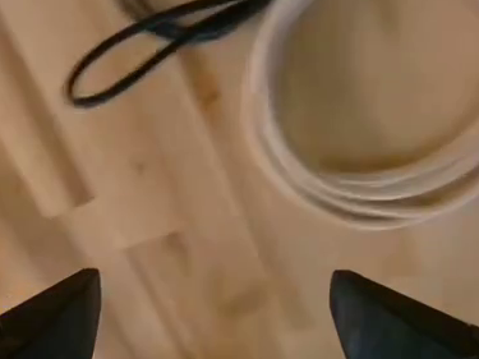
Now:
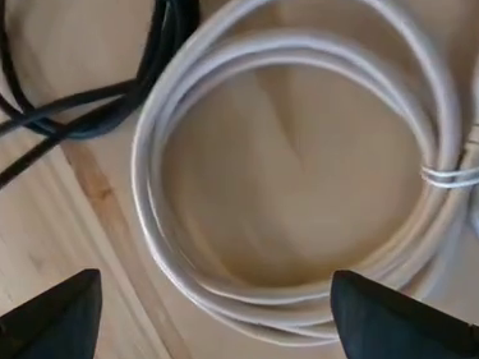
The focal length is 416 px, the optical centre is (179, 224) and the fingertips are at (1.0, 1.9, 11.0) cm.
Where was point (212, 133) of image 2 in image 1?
[319, 35]
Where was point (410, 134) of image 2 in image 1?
out of view
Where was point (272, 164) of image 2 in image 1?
[370, 60]
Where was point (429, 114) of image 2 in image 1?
out of view
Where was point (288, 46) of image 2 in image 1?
out of view
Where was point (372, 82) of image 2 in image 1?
out of view
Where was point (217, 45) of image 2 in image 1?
out of view
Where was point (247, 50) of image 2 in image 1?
out of view
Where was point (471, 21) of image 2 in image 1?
out of view
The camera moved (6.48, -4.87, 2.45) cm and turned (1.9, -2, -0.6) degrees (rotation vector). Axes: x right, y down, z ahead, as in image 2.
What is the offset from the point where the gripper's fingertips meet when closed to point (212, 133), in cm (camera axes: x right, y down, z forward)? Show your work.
In image 1: (319, 35)
Lens distortion: small
With the camera's turn undone = (319, 35) rotated by (-1.9, 2, 0.6) degrees = (335, 51)
Shift in x = 335 - 212 = 123 px
Pixels from centre = 335 - 179 = 156 px
Depth = (focal length * move right - pixels from centre * move ahead) / shift = (416 * 6.48 - 156 * 2.45) / 123 = (2695.68 - 382.2) / 123 = 2313.48 / 123 = 18.8 cm
Right of the camera = (x - centre x) * depth / focal length = (212 - 179) * 18.8 / 416 = 1.5 cm
Down from the camera = (y - centre y) * depth / focal length = (133 - 224) * 18.8 / 416 = -4.1 cm
Offset = (right, down, depth) - fingertips = (1.5, -4.1, 18.8) - (1.0, 1.9, 11.0) = (0.5, -6.0, 7.8) cm
Between the fingers? no
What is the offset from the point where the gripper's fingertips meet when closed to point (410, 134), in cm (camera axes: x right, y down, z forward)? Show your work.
In image 1: out of view, so can't triangulate
Depth ≈ 16.9 cm
Right of the camera = (x - centre x) * depth / focal length = (410 - 179) * 16.9 / 416 = 9.4 cm
Down from the camera = (y - centre y) * depth / focal length = (134 - 224) * 16.9 / 416 = -3.7 cm
Offset = (right, down, depth) - fingertips = (9.4, -3.7, 16.9) - (1.0, 1.9, 11.0) = (8.4, -5.6, 5.9) cm
Between the fingers? no
